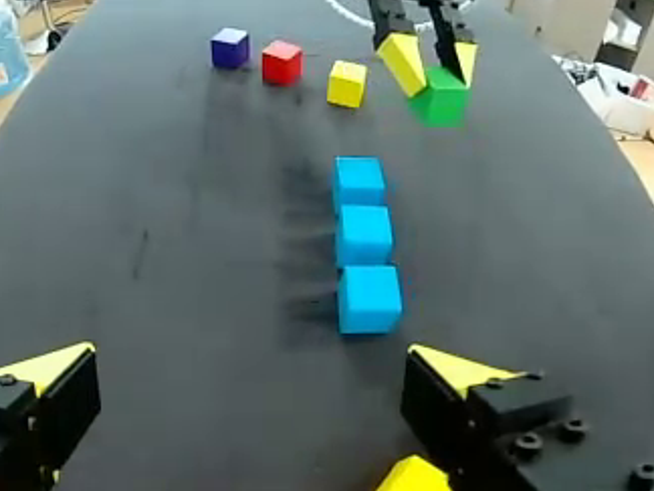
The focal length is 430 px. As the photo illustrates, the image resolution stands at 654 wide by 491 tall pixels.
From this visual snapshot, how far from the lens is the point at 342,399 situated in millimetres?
229

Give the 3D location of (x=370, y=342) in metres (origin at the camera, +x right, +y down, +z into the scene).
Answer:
(0.027, 0.058, 0.252)

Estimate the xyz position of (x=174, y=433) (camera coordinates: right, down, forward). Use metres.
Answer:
(-0.077, 0.103, 0.202)

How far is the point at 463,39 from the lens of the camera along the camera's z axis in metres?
0.271

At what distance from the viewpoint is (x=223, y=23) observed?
46.9 centimetres

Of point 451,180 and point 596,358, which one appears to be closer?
point 596,358

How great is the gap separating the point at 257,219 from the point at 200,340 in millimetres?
97

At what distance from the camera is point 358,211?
10.71 inches

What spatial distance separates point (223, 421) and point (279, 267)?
105mm

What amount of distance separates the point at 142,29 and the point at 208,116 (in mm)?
220

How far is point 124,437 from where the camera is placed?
0.195 m

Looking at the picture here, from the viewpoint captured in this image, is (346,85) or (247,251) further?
(346,85)

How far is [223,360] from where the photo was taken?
232mm

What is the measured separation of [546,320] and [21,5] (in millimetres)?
3102

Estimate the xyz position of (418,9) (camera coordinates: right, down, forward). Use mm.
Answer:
(150, -341, 553)

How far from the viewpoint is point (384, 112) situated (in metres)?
0.386

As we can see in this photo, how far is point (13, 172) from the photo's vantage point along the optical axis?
0.288 m

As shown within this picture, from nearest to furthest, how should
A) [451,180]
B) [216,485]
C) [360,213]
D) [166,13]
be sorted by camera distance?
[216,485]
[360,213]
[451,180]
[166,13]

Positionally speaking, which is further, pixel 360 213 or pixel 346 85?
pixel 346 85

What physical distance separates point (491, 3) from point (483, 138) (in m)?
0.426

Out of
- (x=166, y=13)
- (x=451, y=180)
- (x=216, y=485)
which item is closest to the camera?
(x=216, y=485)

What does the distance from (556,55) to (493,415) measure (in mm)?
2225

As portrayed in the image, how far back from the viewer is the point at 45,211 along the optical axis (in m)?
0.271
